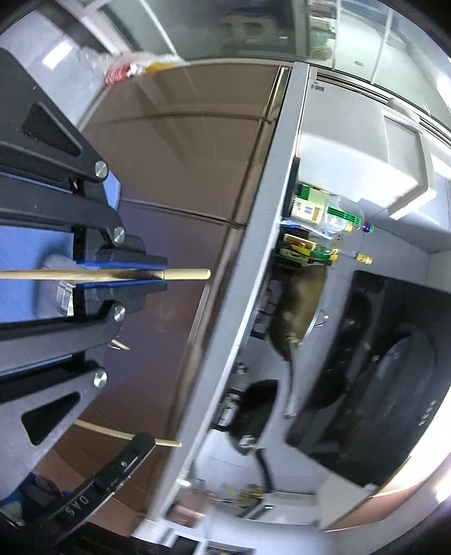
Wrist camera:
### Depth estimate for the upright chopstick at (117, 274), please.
114 mm

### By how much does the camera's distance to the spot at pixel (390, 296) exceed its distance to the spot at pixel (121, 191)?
178 mm

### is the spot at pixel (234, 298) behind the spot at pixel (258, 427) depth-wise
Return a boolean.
False

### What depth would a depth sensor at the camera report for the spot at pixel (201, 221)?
380 mm

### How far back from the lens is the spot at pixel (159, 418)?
382 mm

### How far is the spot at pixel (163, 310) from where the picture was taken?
389 mm

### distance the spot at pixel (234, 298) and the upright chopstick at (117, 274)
254 mm

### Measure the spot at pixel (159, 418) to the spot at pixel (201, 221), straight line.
426 mm

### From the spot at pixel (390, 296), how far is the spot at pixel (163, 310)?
791 mm

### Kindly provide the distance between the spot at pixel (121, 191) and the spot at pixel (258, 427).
731 mm

